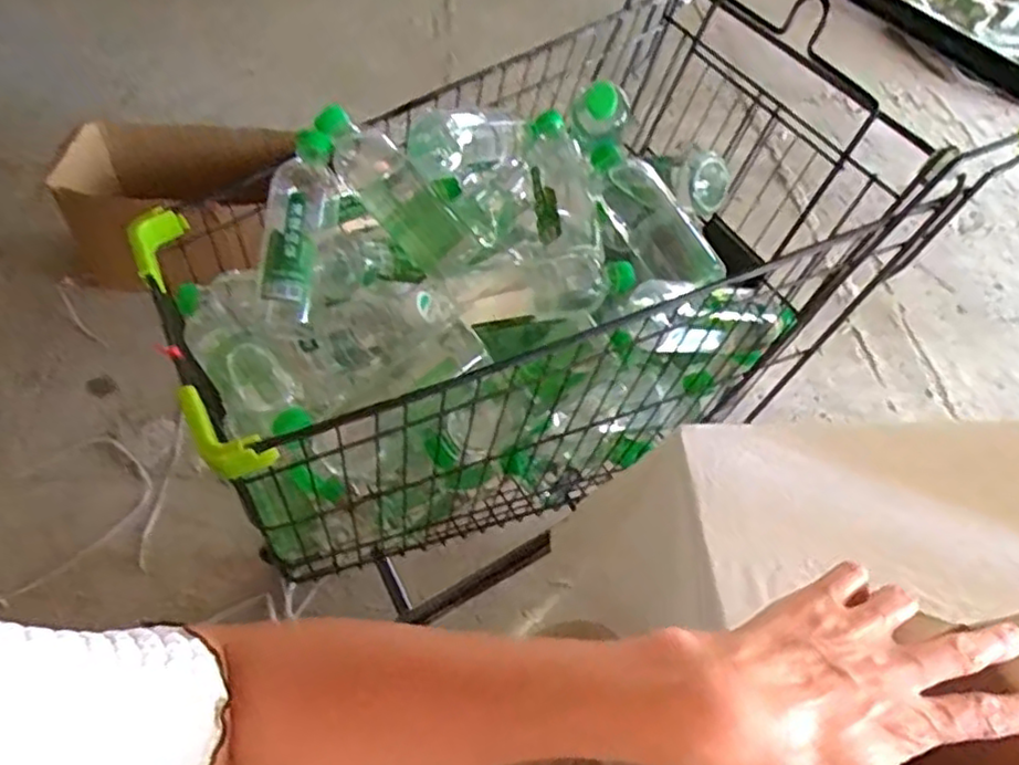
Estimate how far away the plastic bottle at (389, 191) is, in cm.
76.8
